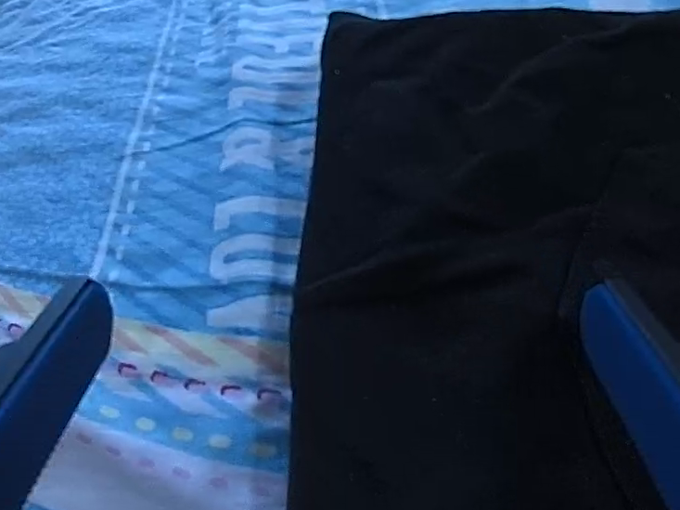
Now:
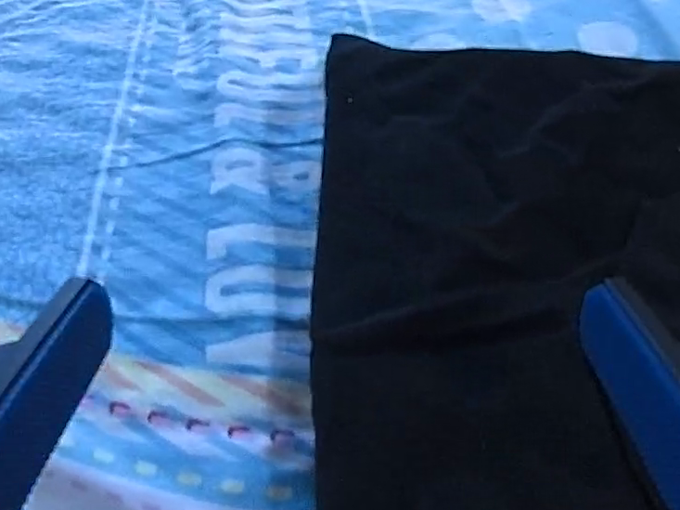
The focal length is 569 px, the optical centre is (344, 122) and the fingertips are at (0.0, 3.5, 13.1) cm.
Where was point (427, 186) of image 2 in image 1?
[400, 146]
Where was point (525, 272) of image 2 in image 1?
[490, 225]
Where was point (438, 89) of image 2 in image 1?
[417, 53]
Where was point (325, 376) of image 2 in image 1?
[301, 336]
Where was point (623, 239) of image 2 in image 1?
[599, 190]
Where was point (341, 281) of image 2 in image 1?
[320, 241]
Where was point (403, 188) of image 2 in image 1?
[378, 149]
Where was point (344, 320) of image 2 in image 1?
[317, 277]
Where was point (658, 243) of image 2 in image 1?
[640, 197]
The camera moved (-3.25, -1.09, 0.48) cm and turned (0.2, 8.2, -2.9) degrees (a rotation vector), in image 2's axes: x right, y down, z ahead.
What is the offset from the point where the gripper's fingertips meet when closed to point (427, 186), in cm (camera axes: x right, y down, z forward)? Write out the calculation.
In image 1: (400, 146)
Lens distortion: small
With the camera's turn undone = (400, 146) rotated by (-0.2, -8.2, 2.9) degrees = (317, 149)
Disparity in x = 317 - 427 = -110 px
Pixels from centre = 317 - 344 = -27 px
Depth = (focal length × move right - pixels from centre × move ahead) / disparity = (569 × (-3.25) - (-27) × 0.48) / (-110) = (-1849.25 - (-12.96)) / (-110) = -1836.29 / (-110) = 16.7 cm
Right of the camera = (x - centre x) × depth / focal length = (427 - 344) × 16.7 / 569 = 2.4 cm
Down from the camera = (y - centre y) × depth / focal length = (186 - 122) × 16.7 / 569 = 1.9 cm
Offset = (right, down, depth) - fingertips = (2.4, 1.9, 16.7) - (0.0, 3.5, 13.1) = (2.4, -1.6, 3.6) cm
Between the fingers? no
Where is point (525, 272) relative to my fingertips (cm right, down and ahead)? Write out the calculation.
In image 1: (490, 225)
Lens distortion: large, but it has little effect on this depth
With the camera's turn undone = (490, 225) rotated by (-0.2, -8.2, 2.9) degrees = (401, 229)
Disparity in x = 401 - 525 = -124 px
Pixels from centre = 401 - 344 = 57 px
Depth = (focal length × move right - pixels from centre × move ahead) / disparity = (569 × (-3.25) - 57 × 0.48) / (-124) = (-1849.25 - 27.36) / (-124) = -1876.61 / (-124) = 15.1 cm
Right of the camera ≈ 5.2 cm
Down from the camera ≈ 4.3 cm
Offset = (right, down, depth) - fingertips = (5.2, 4.3, 15.1) - (0.0, 3.5, 13.1) = (5.2, 0.8, 2.0) cm
Between the fingers? no
